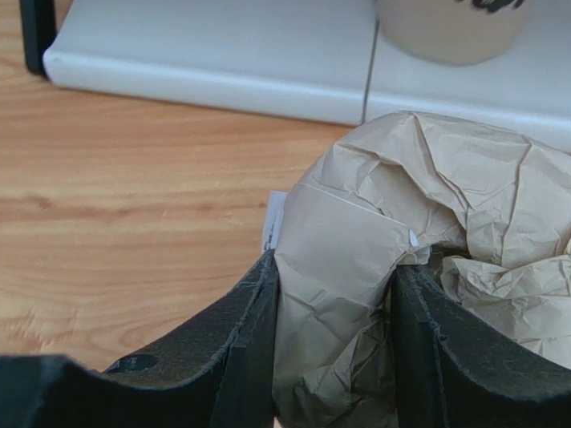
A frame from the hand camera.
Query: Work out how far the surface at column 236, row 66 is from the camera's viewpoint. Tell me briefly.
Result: Close to 37.0 cm.
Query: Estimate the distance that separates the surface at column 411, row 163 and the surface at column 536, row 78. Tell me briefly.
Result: Straight line: 27.5 cm.
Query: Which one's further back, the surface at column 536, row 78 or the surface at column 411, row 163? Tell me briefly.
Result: Probably the surface at column 536, row 78.
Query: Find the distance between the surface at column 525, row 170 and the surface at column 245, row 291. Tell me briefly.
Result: About 7.6 cm apart.
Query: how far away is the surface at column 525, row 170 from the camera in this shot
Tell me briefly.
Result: Maybe 12.6 cm.
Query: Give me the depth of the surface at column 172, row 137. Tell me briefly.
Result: That's 38.4 cm.
